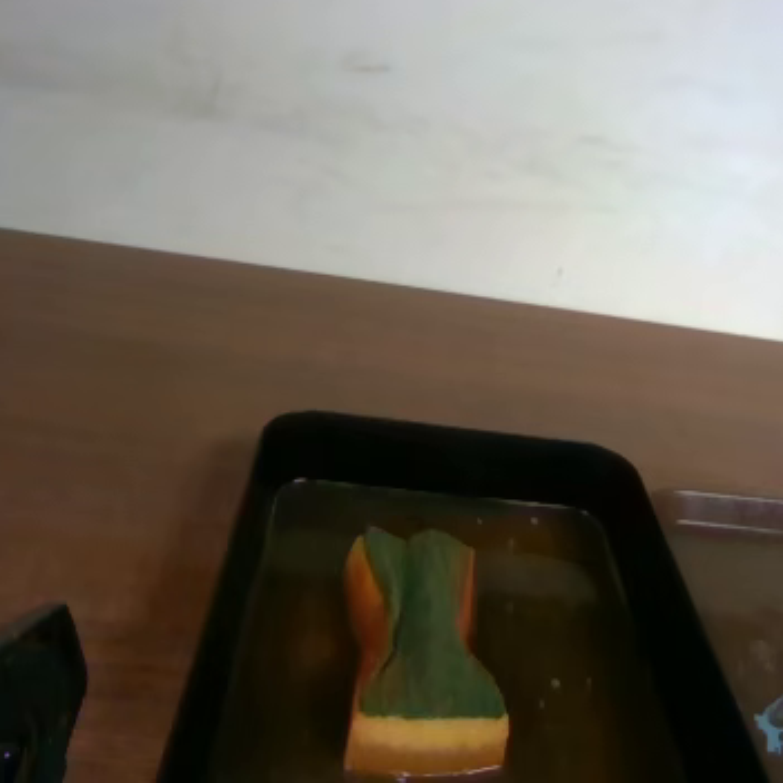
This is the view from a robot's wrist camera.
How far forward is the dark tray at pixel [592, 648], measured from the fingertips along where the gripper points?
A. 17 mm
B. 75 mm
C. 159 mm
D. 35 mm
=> C
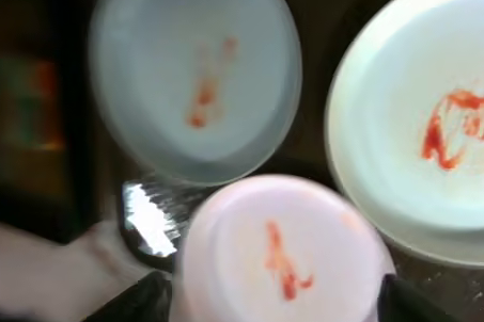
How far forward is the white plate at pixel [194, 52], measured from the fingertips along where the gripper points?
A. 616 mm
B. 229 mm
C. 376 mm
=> B
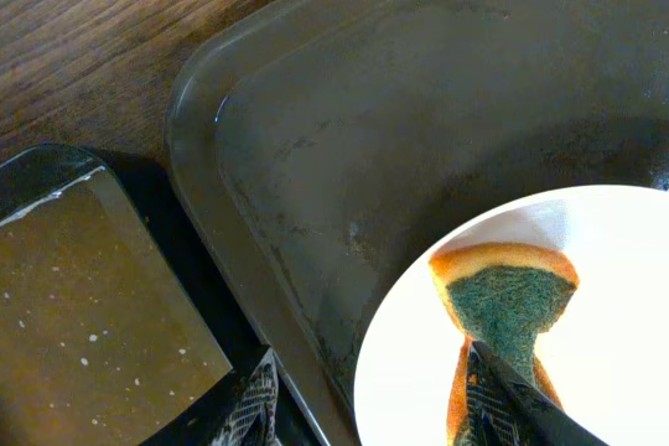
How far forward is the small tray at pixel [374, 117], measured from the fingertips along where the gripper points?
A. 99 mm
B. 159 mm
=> A
